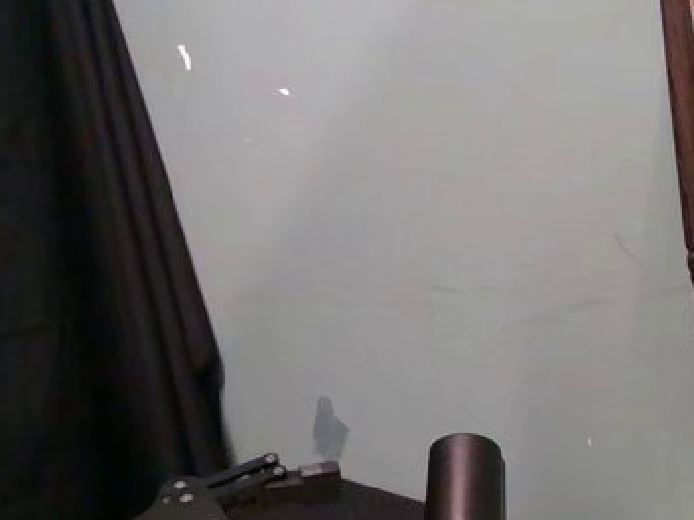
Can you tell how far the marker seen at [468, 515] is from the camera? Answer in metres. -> 0.160 metres
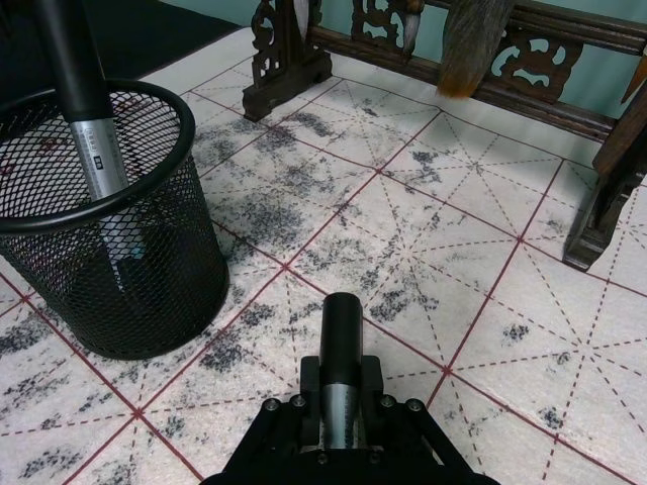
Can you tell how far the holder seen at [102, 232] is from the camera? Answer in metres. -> 0.134 metres
